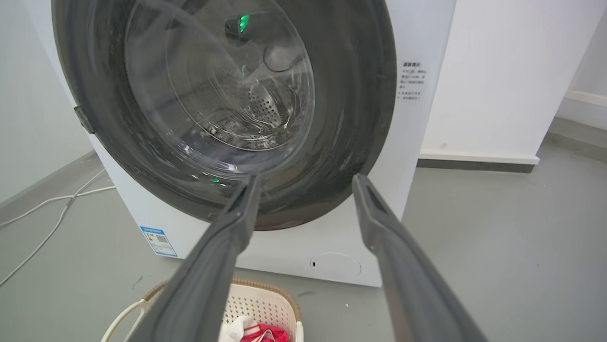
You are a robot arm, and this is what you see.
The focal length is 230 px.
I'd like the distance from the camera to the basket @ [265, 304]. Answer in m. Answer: Roughly 0.457 m
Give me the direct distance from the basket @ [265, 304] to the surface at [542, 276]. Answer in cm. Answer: Roughly 67.6 cm
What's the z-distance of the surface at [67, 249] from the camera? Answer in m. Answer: Roughly 0.728 m
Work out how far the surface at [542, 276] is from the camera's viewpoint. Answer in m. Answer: Roughly 0.551 m
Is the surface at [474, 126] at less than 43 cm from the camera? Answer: No
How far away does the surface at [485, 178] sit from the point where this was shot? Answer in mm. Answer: Roughly 906 mm
